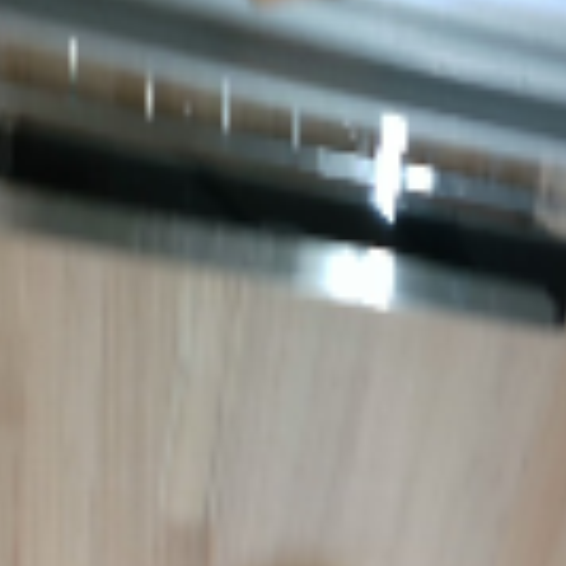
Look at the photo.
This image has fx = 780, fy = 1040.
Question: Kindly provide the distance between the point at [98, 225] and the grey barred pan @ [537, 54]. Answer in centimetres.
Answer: approx 18.5 centimetres

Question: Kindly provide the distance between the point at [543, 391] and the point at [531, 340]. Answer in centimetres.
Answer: approx 2.6 centimetres

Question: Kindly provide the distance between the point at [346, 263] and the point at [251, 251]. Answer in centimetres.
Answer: approx 4.1 centimetres

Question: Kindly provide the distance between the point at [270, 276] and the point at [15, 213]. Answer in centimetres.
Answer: approx 10.4 centimetres

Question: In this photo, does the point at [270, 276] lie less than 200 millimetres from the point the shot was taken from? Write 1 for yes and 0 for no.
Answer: 0

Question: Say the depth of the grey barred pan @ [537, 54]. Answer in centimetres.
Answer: The camera is 32.3 centimetres from the grey barred pan @ [537, 54].

